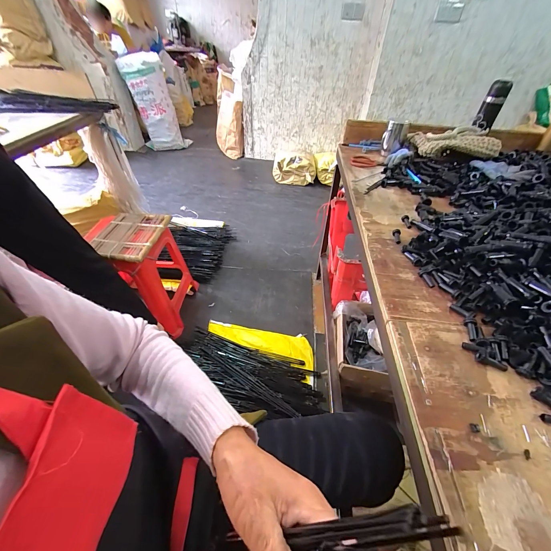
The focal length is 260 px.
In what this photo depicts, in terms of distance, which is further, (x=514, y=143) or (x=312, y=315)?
(x=312, y=315)

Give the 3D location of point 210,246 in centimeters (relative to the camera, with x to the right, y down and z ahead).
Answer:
(-39.7, -17.5, 160.5)

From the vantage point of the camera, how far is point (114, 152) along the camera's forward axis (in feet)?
4.73

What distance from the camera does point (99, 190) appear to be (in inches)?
59.40

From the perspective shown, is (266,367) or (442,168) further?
(266,367)

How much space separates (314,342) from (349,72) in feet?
7.10

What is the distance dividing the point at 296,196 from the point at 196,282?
1.13 meters

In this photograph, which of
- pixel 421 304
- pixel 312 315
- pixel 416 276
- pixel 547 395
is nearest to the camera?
pixel 547 395

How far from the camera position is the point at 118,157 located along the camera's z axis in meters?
1.46

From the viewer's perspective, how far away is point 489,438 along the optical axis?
0.32 metres

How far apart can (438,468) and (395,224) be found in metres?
0.51

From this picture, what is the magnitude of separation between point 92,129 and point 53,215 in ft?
2.89

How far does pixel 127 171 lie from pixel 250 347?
123.9cm

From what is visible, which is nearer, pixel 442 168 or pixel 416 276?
pixel 416 276

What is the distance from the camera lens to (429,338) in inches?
16.33

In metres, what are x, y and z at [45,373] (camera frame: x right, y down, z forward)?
(-0.157, 0.067, 0.179)

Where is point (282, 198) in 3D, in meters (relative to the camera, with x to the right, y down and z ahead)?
(0.060, -0.624, 2.139)

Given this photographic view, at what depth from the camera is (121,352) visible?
1.065ft

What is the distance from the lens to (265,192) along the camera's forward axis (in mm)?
2135

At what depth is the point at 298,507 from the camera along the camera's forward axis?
0.19 metres

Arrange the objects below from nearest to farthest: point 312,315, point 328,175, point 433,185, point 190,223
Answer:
point 433,185 < point 312,315 < point 190,223 < point 328,175

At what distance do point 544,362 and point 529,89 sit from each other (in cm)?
253.7

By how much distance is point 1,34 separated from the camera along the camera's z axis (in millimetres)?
1720
